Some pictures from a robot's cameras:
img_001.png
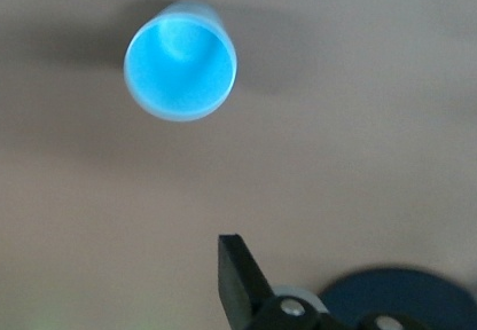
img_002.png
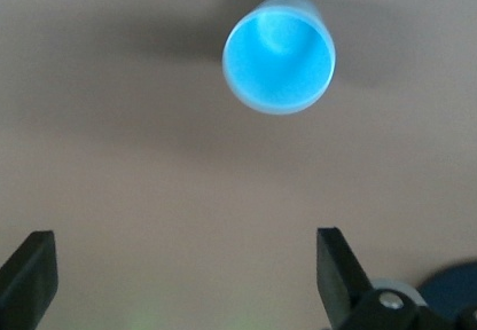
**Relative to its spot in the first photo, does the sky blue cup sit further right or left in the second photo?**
Right.

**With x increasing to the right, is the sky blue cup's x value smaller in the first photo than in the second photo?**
Yes.

